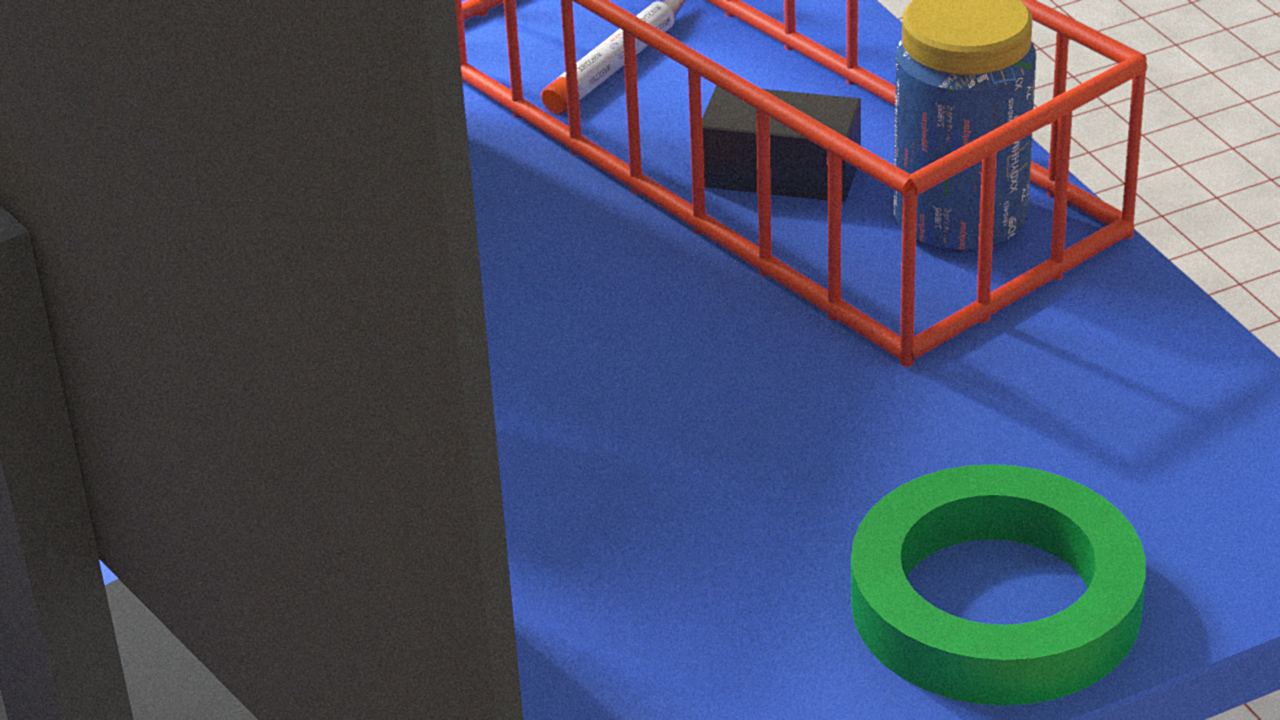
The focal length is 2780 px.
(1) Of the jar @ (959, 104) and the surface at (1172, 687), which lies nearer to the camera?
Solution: surface at (1172, 687)
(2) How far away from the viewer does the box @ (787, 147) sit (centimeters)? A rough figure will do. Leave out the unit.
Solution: 132
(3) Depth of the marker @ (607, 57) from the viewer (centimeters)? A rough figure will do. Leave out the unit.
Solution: 142
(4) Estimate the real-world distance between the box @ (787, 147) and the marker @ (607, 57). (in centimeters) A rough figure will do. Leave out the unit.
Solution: 14
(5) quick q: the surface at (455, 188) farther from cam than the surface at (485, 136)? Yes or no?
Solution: no
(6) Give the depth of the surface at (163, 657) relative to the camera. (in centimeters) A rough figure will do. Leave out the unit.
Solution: 108
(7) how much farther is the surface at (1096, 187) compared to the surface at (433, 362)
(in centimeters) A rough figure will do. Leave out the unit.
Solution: 186
